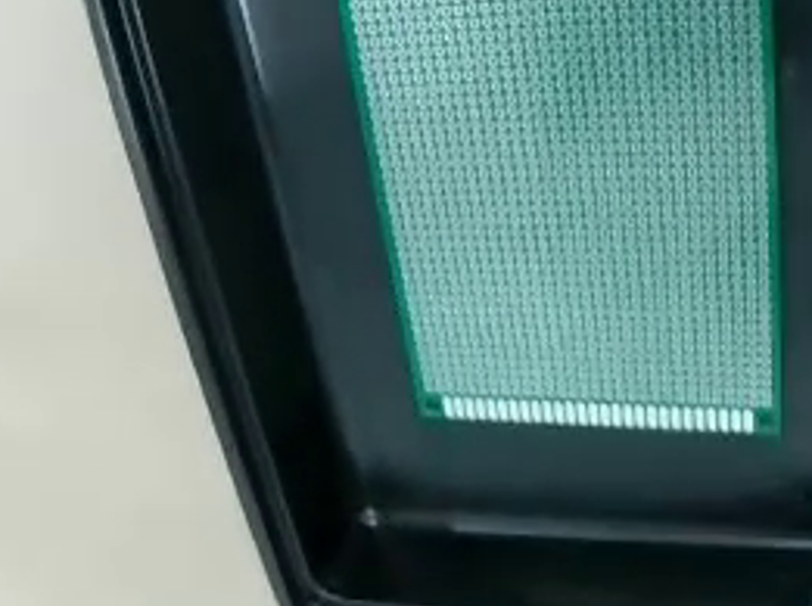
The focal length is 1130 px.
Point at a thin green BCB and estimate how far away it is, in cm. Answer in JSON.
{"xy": [567, 135], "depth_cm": 20.6}
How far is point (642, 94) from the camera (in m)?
0.198
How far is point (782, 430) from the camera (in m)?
0.228
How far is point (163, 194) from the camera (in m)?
0.199
